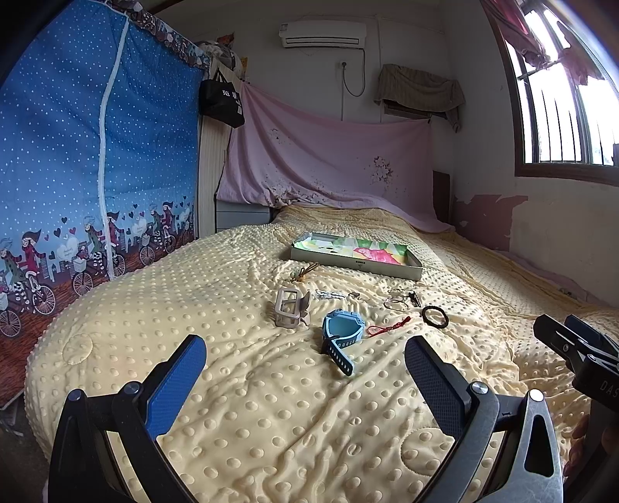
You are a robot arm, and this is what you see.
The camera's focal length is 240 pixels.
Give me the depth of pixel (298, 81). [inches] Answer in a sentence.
The camera sees pixel (298, 81) at a depth of 66.0 inches.

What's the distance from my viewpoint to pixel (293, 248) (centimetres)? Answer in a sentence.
The camera sees pixel (293, 248) at a depth of 61.1 centimetres.

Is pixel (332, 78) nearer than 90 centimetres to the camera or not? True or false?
False.

